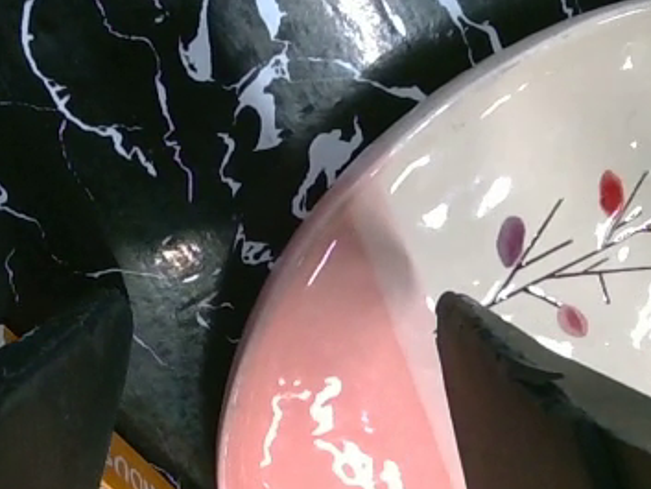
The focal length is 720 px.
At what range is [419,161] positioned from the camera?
14.5cm

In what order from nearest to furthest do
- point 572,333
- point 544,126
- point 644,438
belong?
point 644,438 < point 544,126 < point 572,333

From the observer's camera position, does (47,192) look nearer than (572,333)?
Yes

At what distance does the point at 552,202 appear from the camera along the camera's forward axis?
0.534ft

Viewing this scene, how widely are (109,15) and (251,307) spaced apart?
70 millimetres

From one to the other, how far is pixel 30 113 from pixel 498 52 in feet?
0.307

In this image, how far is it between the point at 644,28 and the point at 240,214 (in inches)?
3.59

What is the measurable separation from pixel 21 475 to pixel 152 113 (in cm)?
6.8

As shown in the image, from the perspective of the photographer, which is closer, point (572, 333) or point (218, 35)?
point (218, 35)

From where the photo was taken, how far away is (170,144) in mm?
137

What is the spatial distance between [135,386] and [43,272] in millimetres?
36

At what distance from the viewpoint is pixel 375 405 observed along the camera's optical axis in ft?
0.573

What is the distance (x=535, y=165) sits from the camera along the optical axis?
0.156 metres

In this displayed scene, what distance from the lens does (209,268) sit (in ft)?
0.501

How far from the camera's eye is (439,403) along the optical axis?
183mm

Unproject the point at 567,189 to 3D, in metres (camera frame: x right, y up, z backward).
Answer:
(0.054, 0.012, -0.162)

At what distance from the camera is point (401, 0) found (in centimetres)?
13.8

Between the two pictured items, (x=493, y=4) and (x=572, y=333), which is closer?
(x=493, y=4)

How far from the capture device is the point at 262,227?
0.500 ft

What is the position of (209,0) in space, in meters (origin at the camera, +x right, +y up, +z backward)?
(-0.021, 0.044, -0.126)

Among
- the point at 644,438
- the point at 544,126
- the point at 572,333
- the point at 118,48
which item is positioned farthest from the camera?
the point at 572,333

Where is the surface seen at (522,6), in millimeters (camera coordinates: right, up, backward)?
(40, 49, -147)

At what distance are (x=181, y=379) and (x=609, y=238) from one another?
0.348 ft
